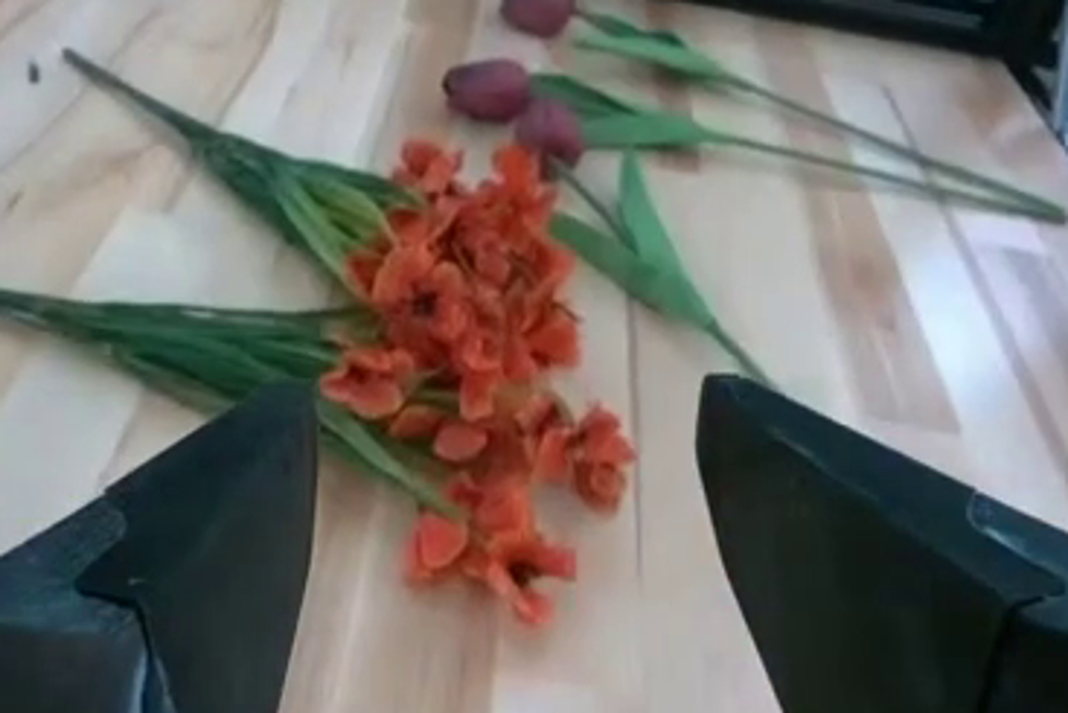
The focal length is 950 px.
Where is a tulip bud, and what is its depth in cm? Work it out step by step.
Position in the image: (539, 1)
Edges: (501, 8), (574, 8)
Span in pixels = 574 - 501 = 73 px
True span ~ 4.5 cm
Depth = focal length * true span / span in pixels = 950 * 4.5 / 73 = 58.6 cm
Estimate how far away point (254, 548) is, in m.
0.080
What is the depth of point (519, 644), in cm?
27.8
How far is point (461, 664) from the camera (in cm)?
27.1
